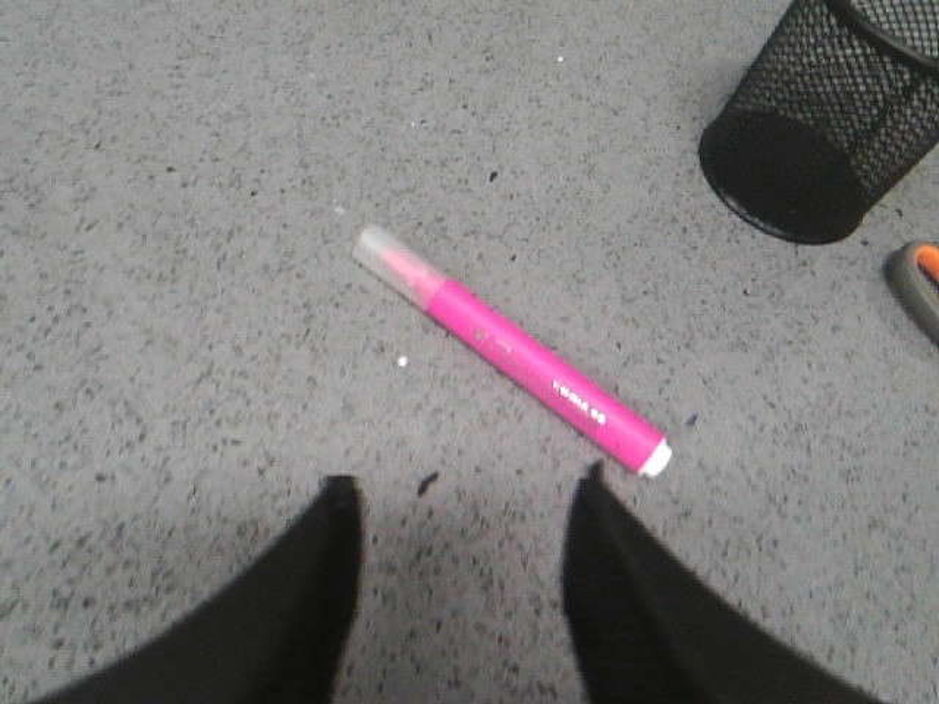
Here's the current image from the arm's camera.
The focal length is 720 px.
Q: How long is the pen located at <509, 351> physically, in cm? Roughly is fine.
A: 13 centimetres
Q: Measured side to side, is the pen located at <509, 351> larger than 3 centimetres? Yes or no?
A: No
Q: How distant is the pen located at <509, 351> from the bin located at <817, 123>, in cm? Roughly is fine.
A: 15 centimetres
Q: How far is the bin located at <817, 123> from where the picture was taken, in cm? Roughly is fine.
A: 29 centimetres
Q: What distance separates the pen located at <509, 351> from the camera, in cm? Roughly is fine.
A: 25 centimetres
